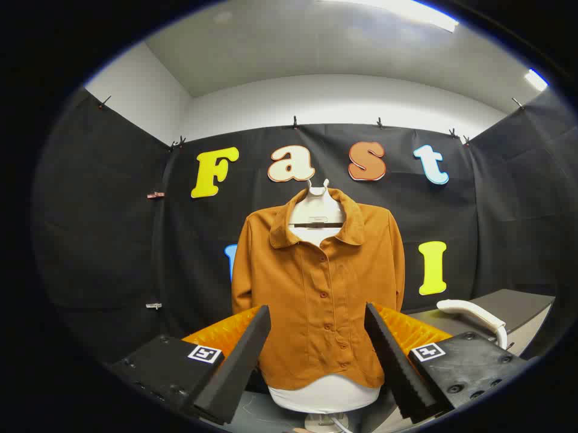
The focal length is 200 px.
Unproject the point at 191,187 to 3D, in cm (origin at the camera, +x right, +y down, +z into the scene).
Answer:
(-54.4, -18.3, 99.2)

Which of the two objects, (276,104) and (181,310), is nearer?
(181,310)

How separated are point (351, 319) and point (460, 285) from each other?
33.80 inches

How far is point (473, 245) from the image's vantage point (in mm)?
733

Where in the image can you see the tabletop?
(522, 300)

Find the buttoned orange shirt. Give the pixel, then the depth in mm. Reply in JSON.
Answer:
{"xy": [318, 288], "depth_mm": 416}

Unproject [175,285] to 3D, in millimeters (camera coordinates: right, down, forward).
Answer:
(-624, 403, 867)

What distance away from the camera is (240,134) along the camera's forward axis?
1.05 m

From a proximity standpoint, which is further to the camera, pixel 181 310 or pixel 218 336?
pixel 181 310

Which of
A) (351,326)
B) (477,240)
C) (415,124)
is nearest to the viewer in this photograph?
(351,326)

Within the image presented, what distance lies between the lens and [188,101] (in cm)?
138.1

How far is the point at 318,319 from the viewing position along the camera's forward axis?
0.39m

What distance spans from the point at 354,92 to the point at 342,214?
1286mm

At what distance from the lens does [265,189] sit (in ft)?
3.09

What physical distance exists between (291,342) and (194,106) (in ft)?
6.45

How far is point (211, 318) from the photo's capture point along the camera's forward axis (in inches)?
32.34

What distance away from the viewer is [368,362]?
309 mm

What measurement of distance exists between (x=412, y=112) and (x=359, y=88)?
45.5cm

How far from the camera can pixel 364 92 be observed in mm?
1114
